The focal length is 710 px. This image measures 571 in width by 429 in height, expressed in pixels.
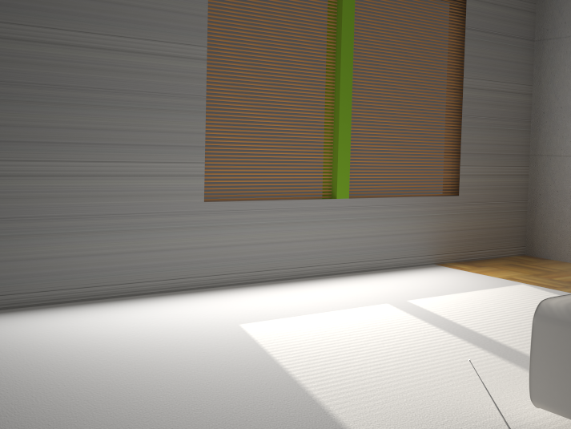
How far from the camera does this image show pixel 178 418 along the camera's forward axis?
2915mm

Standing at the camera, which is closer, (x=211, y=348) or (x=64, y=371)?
(x=64, y=371)

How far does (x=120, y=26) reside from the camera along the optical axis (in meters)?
4.93

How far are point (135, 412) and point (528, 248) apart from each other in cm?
565

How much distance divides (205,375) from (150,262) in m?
1.93

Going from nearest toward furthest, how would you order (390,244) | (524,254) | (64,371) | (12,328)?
(64,371)
(12,328)
(390,244)
(524,254)

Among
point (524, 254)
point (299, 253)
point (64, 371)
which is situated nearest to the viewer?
point (64, 371)

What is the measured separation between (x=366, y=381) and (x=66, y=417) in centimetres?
135

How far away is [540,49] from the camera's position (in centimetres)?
732

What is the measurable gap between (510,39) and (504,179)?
1.45m

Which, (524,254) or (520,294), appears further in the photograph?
(524,254)

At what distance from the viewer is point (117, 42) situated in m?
4.93

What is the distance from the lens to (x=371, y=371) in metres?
3.54

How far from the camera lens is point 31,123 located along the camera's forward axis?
184 inches

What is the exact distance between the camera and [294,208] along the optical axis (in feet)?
19.3

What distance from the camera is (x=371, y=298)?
524cm

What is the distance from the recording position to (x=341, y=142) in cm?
608

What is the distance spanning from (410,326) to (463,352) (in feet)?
1.90

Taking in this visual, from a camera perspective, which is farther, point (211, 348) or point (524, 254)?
point (524, 254)

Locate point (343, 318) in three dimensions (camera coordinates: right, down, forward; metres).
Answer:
(0.38, 0.67, 4.61)

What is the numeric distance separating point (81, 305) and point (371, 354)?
211cm

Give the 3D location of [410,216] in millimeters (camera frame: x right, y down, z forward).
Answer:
(1176, 23, 6611)

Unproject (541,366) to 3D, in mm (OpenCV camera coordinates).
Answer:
(1011, 600, 2767)
